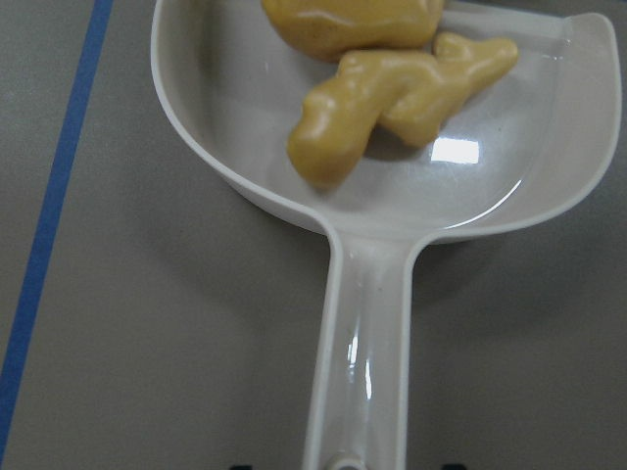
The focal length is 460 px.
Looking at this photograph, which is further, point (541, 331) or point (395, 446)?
point (541, 331)

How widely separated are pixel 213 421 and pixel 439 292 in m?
0.127

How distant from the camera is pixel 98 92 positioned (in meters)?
0.244

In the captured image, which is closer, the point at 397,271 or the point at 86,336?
the point at 397,271

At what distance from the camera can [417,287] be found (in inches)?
9.14

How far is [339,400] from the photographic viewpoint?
16.0 centimetres

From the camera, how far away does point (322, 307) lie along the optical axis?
0.745 feet

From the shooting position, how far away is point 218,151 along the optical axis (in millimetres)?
235

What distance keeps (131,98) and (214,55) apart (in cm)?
5.0

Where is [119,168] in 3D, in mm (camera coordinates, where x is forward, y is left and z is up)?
(236, 101, 36)

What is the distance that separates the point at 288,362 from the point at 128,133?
145 mm

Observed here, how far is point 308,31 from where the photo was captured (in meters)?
0.217

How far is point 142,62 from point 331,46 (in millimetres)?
106

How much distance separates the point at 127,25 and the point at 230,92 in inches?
2.82

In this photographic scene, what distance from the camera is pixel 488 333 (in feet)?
0.753

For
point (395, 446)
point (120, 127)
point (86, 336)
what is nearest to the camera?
point (395, 446)

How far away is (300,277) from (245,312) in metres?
0.032

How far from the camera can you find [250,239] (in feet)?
0.762

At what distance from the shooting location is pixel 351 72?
21.2 centimetres

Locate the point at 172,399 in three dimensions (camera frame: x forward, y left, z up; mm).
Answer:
(214, 66, -76)

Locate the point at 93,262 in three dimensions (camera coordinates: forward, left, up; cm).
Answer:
(22.5, 10.9, -1.2)

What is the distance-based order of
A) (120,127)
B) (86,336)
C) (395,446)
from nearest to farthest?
(395,446) → (86,336) → (120,127)

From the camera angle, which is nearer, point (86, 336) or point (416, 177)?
point (86, 336)
